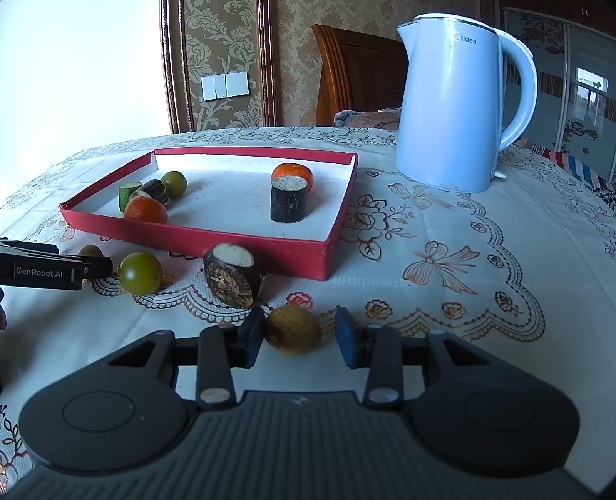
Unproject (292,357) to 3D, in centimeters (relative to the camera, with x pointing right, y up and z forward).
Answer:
(-0.4, -6.2, 14.8)

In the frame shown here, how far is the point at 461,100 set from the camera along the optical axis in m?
0.270

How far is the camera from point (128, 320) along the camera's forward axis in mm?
168

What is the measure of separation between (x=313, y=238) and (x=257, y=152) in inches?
6.88

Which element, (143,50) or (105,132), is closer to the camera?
(143,50)

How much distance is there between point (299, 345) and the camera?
127 mm

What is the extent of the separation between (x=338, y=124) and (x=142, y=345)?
114.3 centimetres

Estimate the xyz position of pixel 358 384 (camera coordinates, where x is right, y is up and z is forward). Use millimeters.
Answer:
(30, -72, 133)

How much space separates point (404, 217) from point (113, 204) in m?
0.350

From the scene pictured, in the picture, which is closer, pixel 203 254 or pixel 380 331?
pixel 380 331

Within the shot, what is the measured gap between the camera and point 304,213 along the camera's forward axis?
0.262m

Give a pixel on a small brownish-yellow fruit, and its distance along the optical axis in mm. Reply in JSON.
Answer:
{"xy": [293, 330], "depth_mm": 124}

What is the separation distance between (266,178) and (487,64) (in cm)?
31.4

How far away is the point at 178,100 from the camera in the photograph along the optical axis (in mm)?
812

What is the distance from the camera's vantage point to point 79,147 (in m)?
0.740

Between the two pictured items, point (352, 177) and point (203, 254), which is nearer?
point (203, 254)

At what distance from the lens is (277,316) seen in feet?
0.422

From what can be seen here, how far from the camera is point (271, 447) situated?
4.1 cm
